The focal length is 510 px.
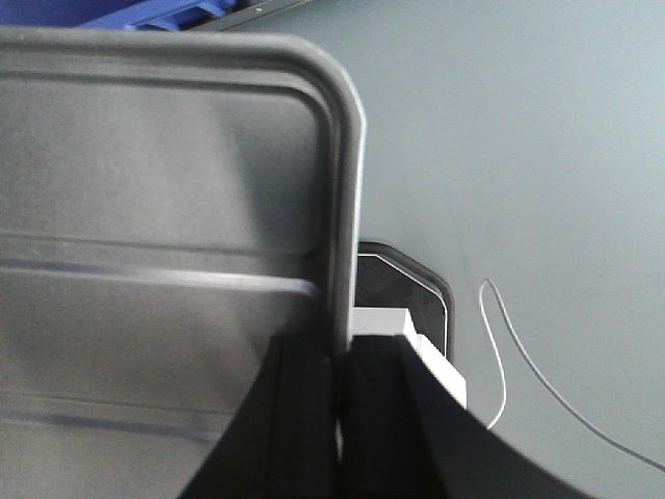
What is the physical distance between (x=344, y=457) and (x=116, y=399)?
0.094 metres

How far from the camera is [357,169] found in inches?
4.49

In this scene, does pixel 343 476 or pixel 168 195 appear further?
pixel 168 195

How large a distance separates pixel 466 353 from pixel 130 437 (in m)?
1.284

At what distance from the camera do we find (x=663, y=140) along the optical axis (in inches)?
35.33

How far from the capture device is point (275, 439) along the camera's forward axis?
81 mm

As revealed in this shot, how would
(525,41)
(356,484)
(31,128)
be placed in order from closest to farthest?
(356,484) < (31,128) < (525,41)

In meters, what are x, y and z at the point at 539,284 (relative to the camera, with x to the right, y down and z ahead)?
(0.368, 0.090, 0.916)

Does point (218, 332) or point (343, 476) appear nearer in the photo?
point (343, 476)

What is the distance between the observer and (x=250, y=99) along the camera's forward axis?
116mm

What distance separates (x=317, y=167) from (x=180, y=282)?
1.93 inches

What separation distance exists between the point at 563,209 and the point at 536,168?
0.086m

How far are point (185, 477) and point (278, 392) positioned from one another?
0.087m

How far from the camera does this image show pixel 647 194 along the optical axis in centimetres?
91.4

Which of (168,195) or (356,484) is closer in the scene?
(356,484)

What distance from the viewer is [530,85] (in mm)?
882

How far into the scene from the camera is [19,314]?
146 millimetres

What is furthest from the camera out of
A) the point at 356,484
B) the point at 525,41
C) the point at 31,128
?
the point at 525,41

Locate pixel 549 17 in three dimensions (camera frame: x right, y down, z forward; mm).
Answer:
(382, -384, 912)

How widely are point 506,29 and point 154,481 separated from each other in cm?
91.5

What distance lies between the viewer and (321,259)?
0.126 meters

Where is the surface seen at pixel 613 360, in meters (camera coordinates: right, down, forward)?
(0.534, 0.241, 0.985)

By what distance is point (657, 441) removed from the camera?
1.028m
